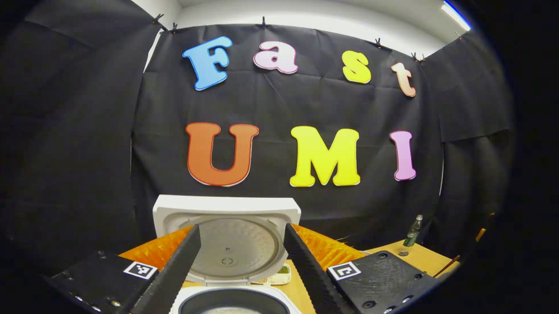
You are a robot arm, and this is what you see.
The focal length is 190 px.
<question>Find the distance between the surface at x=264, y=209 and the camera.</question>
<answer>9.5 inches</answer>
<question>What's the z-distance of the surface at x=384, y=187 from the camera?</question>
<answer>32.3 inches</answer>
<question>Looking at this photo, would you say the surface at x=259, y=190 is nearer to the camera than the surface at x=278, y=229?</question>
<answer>no</answer>
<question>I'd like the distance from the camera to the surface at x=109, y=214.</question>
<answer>18.0 inches</answer>
